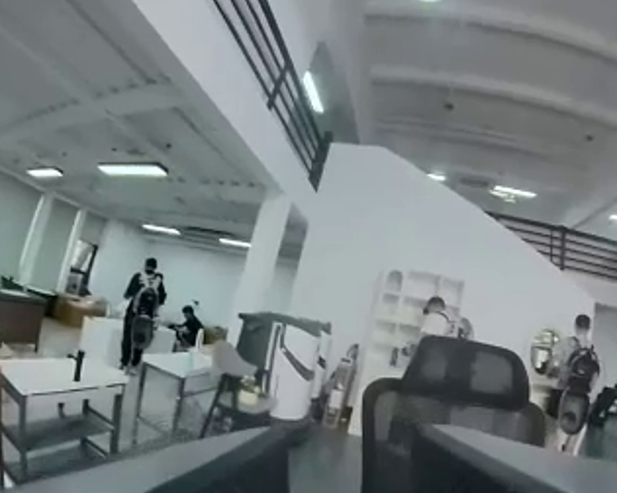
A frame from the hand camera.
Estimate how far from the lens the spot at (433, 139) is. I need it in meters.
6.310 m
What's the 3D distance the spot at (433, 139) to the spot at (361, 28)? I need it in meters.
2.945 m
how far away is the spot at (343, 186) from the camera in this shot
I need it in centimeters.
416.7 cm
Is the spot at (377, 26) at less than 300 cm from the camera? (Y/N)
N
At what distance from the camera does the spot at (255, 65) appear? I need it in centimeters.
267.3 cm
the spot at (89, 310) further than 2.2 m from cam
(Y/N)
Y
